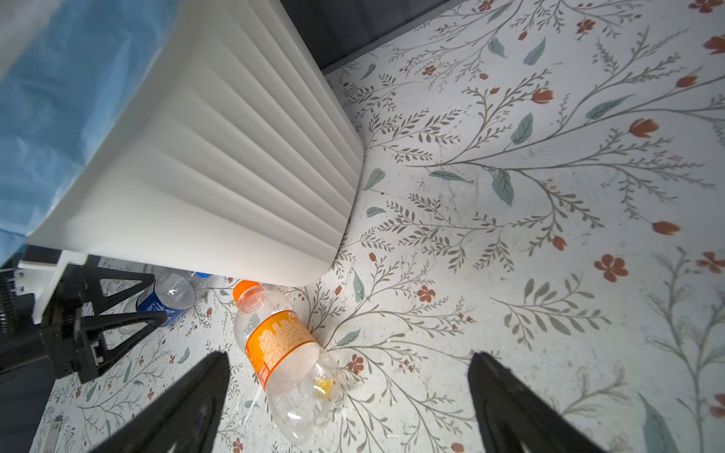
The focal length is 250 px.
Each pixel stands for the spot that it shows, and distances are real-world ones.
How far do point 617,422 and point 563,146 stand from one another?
0.18 meters

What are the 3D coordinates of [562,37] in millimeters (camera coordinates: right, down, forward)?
(204, -163, 242)

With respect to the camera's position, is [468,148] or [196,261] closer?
[196,261]

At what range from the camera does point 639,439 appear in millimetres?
146

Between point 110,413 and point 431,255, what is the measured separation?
1.759 feet

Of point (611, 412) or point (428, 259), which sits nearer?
point (611, 412)

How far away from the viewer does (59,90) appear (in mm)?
86

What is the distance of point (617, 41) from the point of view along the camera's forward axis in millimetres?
218

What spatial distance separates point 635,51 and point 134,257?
38.8cm

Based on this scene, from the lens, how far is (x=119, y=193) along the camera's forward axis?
0.365 feet

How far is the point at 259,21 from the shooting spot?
155 mm

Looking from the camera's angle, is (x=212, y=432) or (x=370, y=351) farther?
(x=370, y=351)

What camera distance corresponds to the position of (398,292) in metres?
0.24

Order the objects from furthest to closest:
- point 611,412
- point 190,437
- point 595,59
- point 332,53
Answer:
point 332,53, point 595,59, point 611,412, point 190,437

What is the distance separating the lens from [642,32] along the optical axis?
8.30 inches

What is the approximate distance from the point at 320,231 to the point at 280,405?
0.439ft

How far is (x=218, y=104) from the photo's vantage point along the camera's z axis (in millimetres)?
137

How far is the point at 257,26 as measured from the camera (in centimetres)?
15.3

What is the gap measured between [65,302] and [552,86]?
0.54m

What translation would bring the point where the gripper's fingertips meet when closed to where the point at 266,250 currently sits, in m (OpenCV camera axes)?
(-0.062, -0.030, 0.099)

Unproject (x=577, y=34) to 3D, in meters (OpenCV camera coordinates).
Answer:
(0.212, -0.162, 0.236)

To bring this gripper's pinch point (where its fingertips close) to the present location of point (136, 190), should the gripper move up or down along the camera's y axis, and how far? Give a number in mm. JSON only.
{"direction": "up", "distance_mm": 63}

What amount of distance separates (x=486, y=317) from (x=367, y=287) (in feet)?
0.35

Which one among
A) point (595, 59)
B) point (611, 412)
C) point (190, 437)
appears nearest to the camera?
point (190, 437)

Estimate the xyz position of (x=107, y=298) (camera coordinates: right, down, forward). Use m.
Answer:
(-0.345, 0.103, 0.362)

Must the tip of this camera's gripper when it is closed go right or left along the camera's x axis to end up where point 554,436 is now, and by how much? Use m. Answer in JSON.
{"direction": "right", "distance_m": 0.049}

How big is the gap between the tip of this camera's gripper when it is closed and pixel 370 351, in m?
0.15
